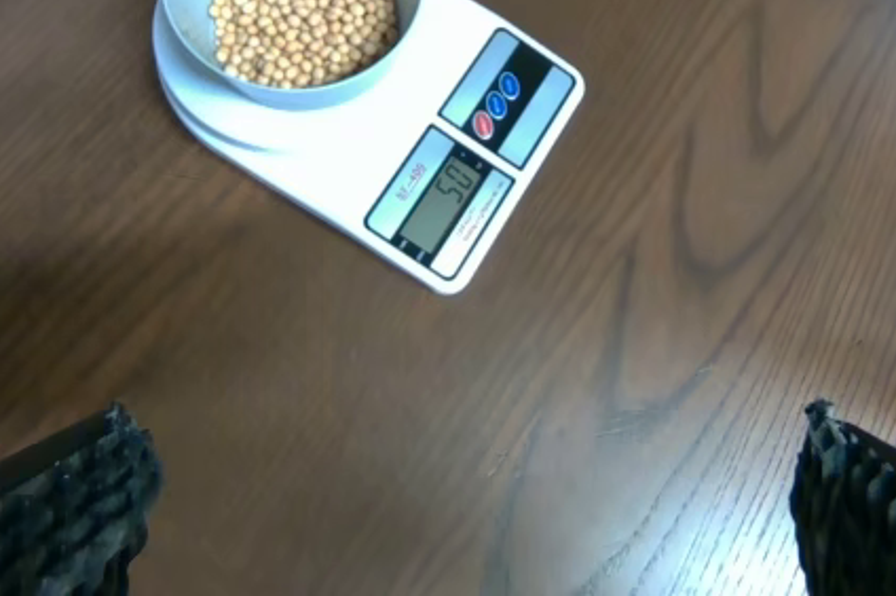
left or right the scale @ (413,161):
left
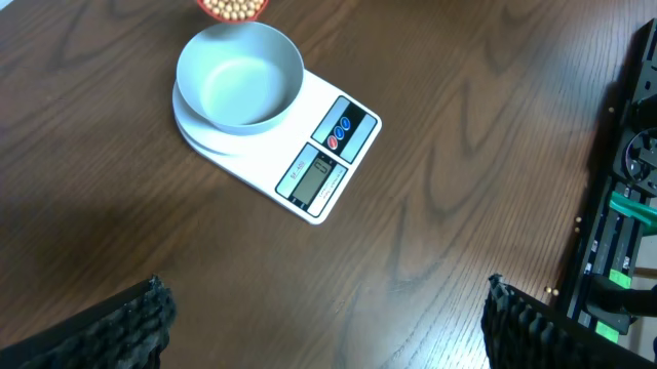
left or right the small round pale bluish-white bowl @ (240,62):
left
